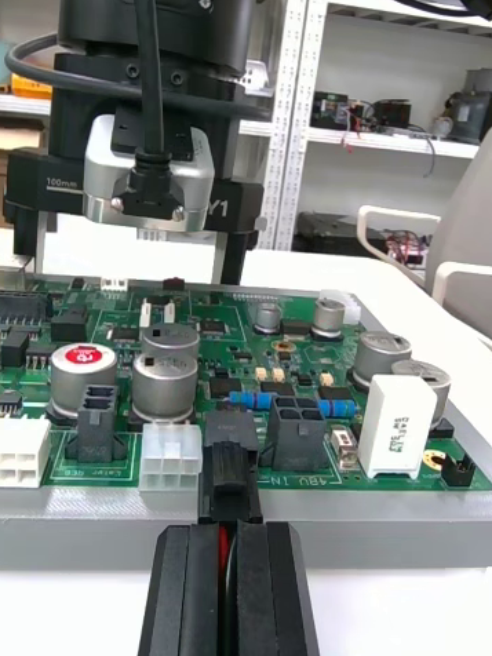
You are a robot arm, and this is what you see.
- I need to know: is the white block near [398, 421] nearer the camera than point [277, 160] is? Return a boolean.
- true
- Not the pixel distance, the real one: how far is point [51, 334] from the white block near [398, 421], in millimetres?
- About 131 millimetres, straight-line.
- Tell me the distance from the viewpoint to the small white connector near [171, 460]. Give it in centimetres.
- Somewhere near 13.7 centimetres.
